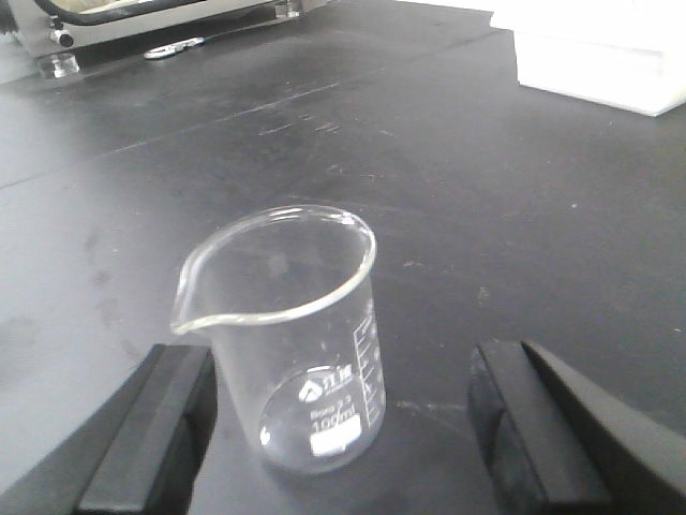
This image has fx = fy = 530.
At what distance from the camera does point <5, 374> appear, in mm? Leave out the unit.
245
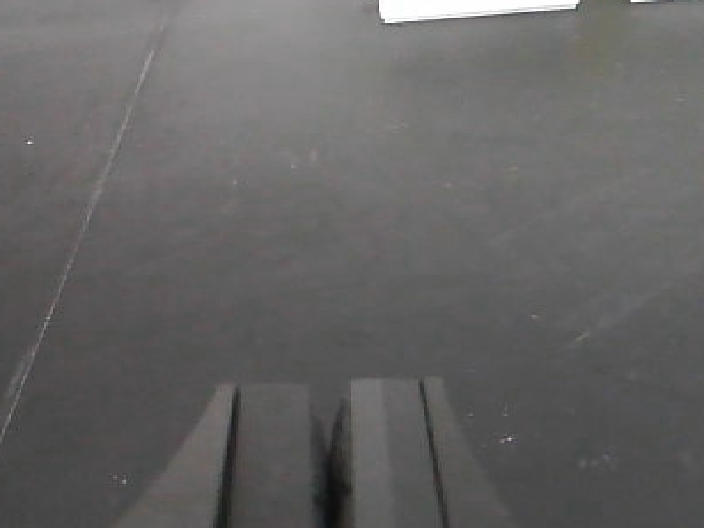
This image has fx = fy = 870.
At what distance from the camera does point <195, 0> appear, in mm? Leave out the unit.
630
